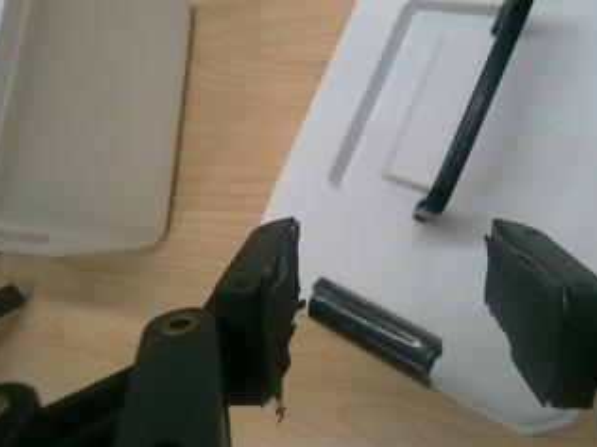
**Question:** After a horizontal flip of the picture, would the handle at (x=475, y=104) sit further to the left or right than the black latch at (x=375, y=329)?
1: left
2: right
**Answer:** 1

**Question:** Does the handle at (x=475, y=104) lie within pixel columns width / 2 to width?
1: yes
2: no
**Answer:** 1

